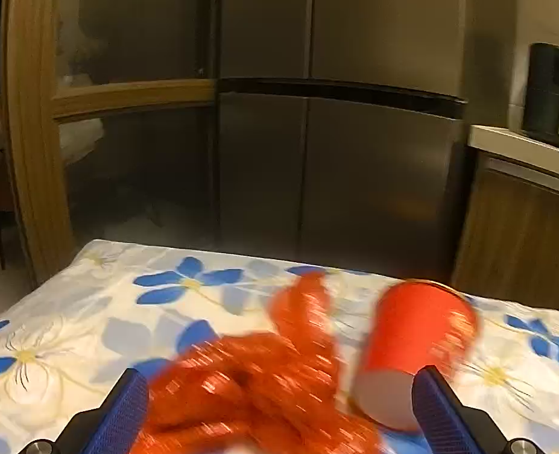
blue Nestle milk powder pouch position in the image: blue Nestle milk powder pouch not visible
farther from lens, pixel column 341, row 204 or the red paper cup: pixel column 341, row 204
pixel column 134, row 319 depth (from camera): 27 cm
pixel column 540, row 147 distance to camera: 63 cm
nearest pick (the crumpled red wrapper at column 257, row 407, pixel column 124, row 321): the crumpled red wrapper at column 257, row 407
